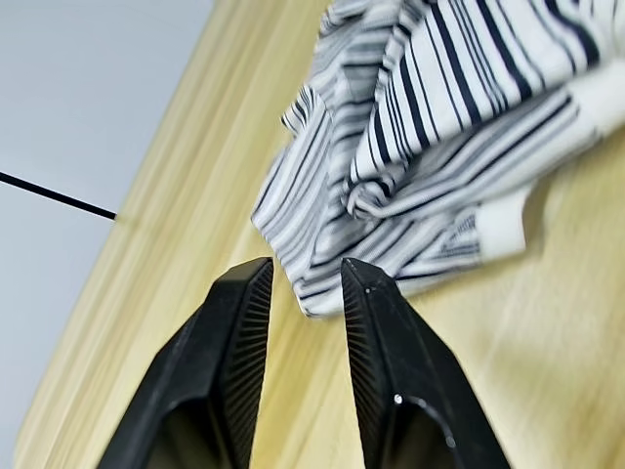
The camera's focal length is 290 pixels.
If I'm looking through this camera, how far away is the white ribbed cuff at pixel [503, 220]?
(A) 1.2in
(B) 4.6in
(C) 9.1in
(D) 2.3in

B

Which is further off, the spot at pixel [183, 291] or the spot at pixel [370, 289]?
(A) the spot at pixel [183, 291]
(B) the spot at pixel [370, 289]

A

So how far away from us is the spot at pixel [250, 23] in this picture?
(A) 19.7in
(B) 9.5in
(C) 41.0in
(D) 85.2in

A

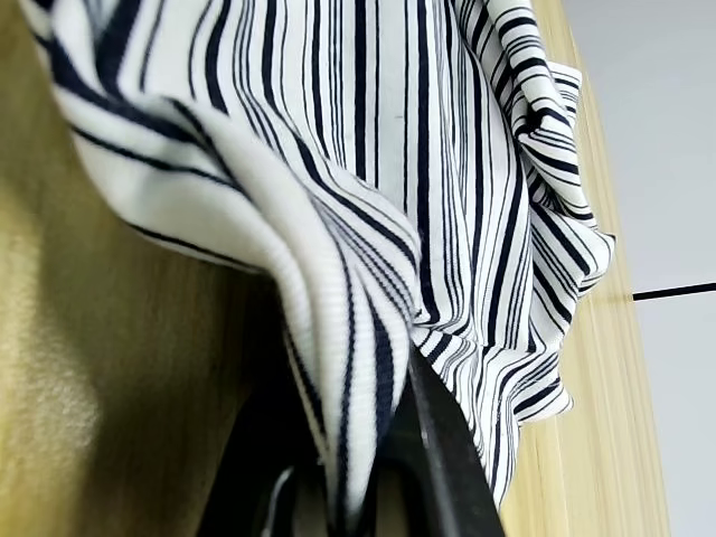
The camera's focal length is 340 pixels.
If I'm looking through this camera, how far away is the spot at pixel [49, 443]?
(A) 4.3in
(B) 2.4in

B

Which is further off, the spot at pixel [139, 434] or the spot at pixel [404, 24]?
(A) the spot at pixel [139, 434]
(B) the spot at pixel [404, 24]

B

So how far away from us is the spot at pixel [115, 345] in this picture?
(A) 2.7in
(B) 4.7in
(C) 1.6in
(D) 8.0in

A

